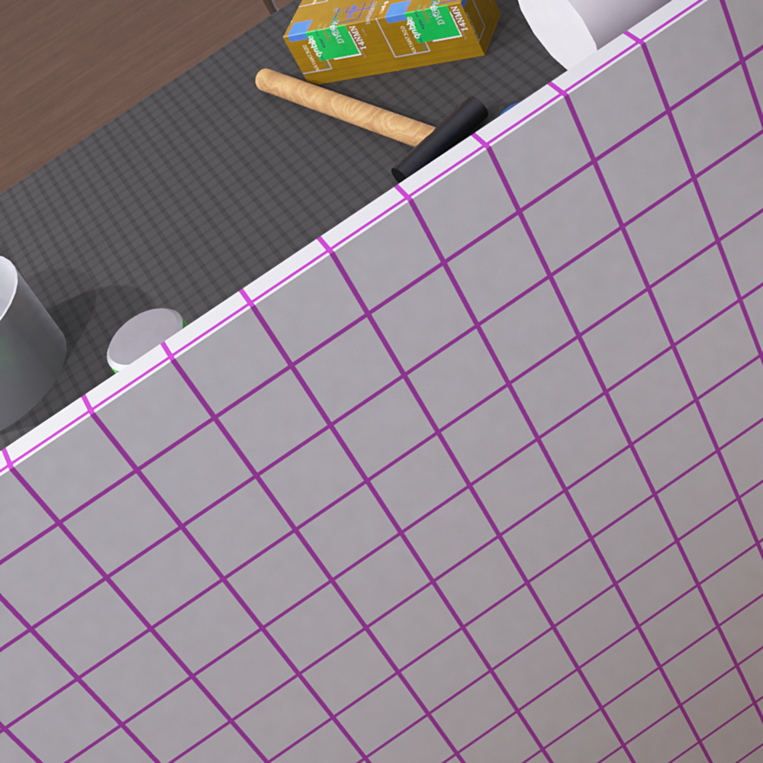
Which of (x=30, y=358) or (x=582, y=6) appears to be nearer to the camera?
(x=582, y=6)

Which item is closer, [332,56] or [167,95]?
[332,56]

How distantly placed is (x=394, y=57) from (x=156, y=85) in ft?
7.119

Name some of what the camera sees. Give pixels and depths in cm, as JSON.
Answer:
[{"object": "hammer", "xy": [382, 119], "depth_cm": 163.7}]

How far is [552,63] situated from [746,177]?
2.103 ft

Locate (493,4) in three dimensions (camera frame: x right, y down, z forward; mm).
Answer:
(117, -394, 1710)

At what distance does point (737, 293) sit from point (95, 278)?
833mm

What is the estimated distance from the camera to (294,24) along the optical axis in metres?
1.753

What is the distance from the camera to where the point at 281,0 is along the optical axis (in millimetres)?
3825

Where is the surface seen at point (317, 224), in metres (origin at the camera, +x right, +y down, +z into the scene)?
(-0.063, -0.154, 1.603)

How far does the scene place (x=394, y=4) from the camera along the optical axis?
1693mm

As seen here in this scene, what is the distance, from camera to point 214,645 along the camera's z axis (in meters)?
1.033

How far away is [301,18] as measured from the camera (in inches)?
69.12

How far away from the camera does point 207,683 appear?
1.047 metres

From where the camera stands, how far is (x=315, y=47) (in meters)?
1.743

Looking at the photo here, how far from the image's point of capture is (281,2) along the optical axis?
12.528 feet

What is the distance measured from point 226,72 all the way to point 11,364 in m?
0.503

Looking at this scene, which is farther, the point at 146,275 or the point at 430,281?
the point at 146,275
